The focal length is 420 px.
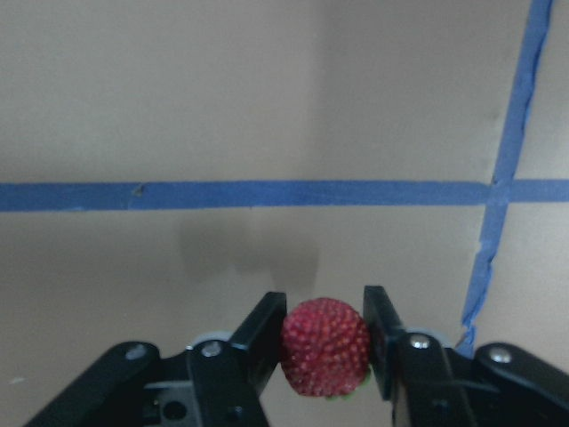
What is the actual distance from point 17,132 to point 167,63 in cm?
5.1

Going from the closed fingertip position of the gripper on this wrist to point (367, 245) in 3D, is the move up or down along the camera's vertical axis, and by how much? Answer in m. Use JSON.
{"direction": "up", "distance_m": 0.025}

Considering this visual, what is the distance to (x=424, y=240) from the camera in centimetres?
16.7

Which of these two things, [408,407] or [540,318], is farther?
[540,318]

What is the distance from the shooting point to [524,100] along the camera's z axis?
155 millimetres

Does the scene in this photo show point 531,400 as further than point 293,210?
No

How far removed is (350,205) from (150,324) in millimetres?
88

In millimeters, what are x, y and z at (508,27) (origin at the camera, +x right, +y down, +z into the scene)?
(76, -64, 144)

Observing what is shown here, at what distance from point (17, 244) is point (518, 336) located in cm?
21.2

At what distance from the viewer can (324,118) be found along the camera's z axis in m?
0.143

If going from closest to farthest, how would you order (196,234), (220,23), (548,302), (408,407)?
(408,407) → (220,23) → (196,234) → (548,302)

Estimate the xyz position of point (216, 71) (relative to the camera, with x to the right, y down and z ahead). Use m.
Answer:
(-0.024, -0.045, 0.132)

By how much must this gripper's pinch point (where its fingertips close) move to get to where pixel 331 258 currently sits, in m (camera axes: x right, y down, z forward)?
(0.004, -0.021, 0.003)

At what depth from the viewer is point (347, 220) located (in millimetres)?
158

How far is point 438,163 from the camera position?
15.7cm

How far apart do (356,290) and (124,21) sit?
125mm

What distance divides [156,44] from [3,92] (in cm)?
4.8

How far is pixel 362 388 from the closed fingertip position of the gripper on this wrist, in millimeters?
53

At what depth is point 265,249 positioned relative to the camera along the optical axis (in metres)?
0.156

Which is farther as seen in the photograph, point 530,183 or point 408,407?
point 530,183

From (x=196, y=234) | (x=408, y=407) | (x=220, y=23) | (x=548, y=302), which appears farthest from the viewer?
(x=548, y=302)

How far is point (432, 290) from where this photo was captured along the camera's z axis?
0.176 m

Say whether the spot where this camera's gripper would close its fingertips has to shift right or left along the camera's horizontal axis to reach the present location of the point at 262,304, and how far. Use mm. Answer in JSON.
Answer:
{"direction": "left", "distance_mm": 21}

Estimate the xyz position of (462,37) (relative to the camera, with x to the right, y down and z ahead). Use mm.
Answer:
(59, -60, 143)

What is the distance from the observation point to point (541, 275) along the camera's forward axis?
184mm

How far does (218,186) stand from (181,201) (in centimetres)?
1.4

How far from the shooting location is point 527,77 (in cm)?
15.2
